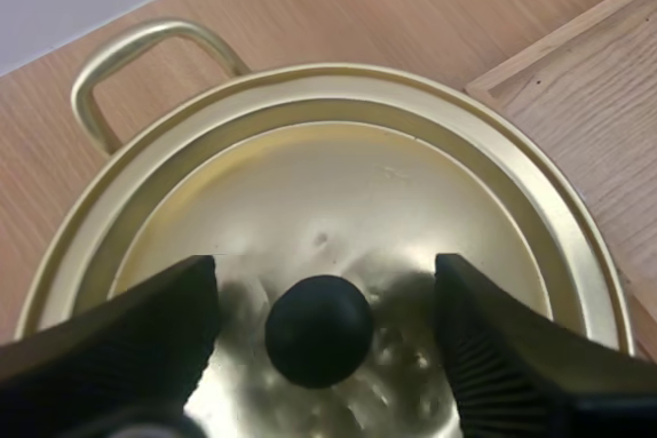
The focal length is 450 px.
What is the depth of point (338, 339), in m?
0.12
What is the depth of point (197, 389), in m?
0.12
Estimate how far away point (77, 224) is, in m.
0.13
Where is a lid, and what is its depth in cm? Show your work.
Location: (354, 172)
Edge pixels: (48, 252), (606, 248)
Size in pixels = sqrt((606 - 48)^2 + (252 - 248)^2) = 558 px
Real size ≈ 16.4 cm
Depth = focal length * real size / size in pixels = 450 * 16.4 / 558 = 13.2 cm
